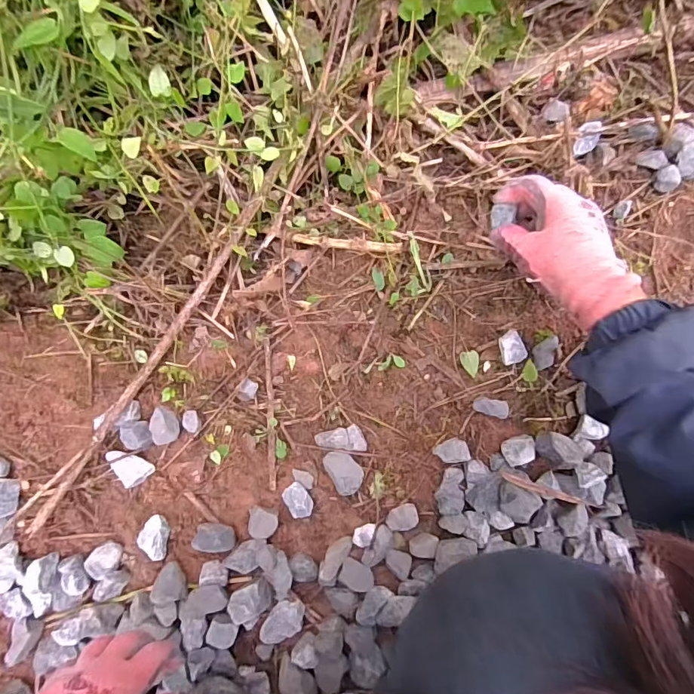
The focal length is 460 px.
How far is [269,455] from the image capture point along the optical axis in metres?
0.49

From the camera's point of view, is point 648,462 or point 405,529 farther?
point 405,529

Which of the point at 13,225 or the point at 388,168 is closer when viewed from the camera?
the point at 13,225

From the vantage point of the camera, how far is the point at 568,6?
0.59 meters

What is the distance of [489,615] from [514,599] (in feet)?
0.04

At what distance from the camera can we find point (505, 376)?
49.5 cm

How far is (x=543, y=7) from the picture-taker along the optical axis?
58.9 cm

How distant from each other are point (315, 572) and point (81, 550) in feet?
0.88

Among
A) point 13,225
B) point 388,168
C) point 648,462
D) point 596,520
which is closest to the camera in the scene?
point 648,462

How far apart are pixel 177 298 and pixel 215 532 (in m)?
0.25

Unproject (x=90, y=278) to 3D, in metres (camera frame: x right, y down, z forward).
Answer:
(-0.258, -0.068, 0.464)

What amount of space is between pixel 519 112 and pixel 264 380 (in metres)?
0.42

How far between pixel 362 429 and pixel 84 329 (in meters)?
0.32

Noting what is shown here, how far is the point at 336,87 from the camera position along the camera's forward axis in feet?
1.63

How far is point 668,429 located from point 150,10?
23.40 inches

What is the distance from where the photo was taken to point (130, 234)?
1.757ft

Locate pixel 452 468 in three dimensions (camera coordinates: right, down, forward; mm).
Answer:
(111, 126, 483)

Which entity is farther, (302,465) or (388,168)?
(388,168)

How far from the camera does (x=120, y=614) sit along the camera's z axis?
19.36 inches

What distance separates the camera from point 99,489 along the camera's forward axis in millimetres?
509

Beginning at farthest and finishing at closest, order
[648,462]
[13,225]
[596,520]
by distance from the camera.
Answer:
1. [596,520]
2. [13,225]
3. [648,462]

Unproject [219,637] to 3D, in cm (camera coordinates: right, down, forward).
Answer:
(-13.1, 29.8, 47.4)

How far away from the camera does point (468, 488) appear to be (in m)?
0.48
